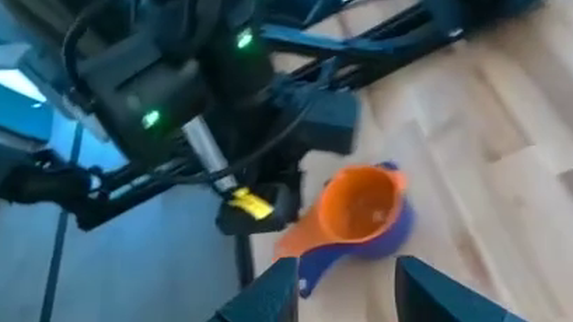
**Question:** What's the distance from my viewpoint to the spot at pixel (475, 20)?
**Answer:** 0.516m

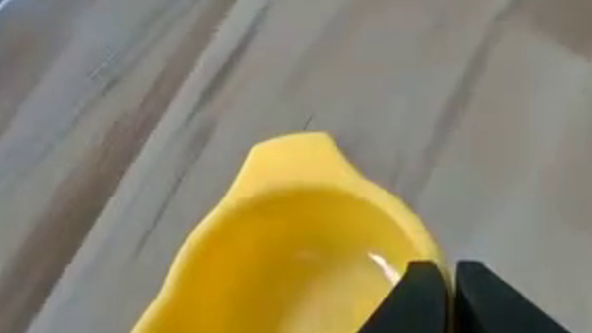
**Question:** What's the distance from my viewpoint to the spot at pixel (442, 55)?
**Answer:** 0.260m

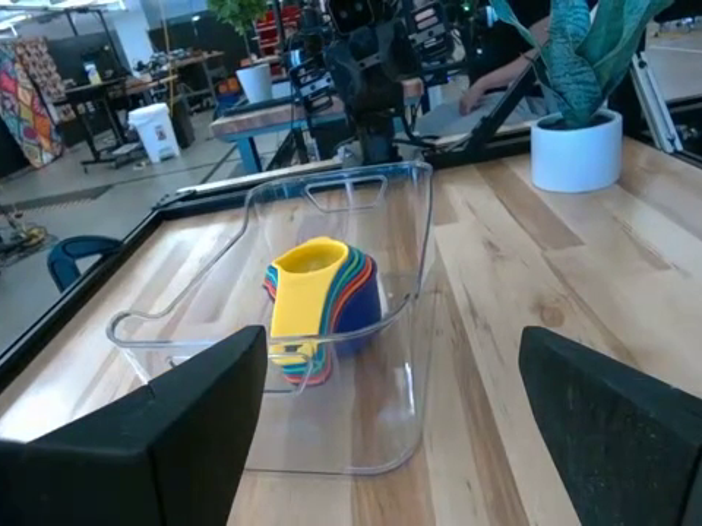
**Question:** What's the distance from my viewpoint to the spot at pixel (585, 24)?
**Answer:** 0.492m

